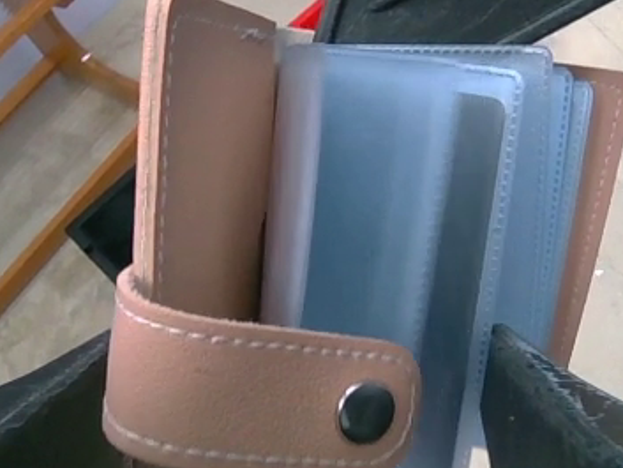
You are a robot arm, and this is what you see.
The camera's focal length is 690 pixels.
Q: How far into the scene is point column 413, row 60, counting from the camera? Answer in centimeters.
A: 14.1 centimeters
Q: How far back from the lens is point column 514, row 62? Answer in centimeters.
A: 13.7 centimeters
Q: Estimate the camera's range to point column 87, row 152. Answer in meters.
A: 0.680 meters
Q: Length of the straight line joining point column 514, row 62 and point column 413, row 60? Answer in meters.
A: 0.020 meters
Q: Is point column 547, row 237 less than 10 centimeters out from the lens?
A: no
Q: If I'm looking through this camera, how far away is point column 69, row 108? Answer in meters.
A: 0.716 meters
